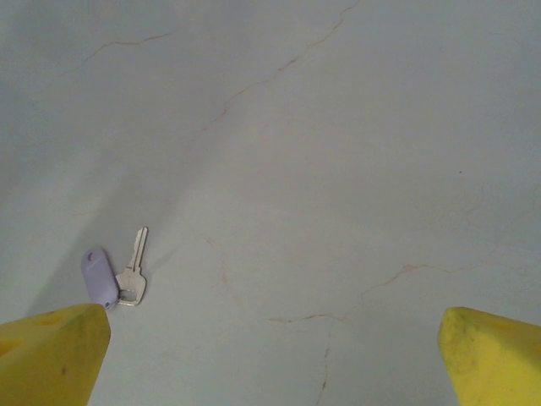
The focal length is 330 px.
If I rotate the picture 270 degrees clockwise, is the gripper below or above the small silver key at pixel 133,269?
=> above
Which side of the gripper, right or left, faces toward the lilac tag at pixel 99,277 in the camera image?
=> left
